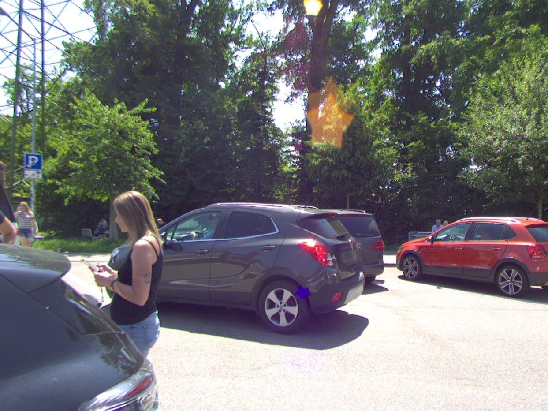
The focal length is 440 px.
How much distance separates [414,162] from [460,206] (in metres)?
3.71

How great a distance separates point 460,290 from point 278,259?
471 centimetres

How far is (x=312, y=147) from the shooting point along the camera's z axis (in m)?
17.9

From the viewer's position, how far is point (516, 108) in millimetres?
17159

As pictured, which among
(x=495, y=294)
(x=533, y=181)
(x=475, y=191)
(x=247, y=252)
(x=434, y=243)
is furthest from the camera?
(x=475, y=191)

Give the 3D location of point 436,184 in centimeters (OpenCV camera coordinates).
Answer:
(991, -120, 2623)

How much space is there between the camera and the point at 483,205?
22829 millimetres

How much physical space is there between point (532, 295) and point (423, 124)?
60.6 ft

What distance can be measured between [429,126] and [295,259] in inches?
853

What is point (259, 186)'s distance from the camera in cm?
2970

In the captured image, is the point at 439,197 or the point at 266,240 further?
the point at 439,197

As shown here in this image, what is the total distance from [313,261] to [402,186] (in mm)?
21754

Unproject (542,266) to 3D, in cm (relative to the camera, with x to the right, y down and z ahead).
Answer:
(485, 106, 761)

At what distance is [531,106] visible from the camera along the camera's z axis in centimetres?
1755

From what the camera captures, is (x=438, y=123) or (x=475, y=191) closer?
(x=475, y=191)

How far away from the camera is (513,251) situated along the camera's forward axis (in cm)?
805

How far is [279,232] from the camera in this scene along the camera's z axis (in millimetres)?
5749

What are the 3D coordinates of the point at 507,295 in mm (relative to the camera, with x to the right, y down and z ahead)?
(4411, 1627, 8002)

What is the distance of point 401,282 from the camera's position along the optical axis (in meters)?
9.53

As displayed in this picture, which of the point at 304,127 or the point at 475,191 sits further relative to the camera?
the point at 304,127

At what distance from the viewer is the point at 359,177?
18.0m

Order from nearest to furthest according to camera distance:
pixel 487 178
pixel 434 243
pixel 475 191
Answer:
pixel 434 243, pixel 487 178, pixel 475 191

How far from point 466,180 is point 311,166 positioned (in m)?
7.11
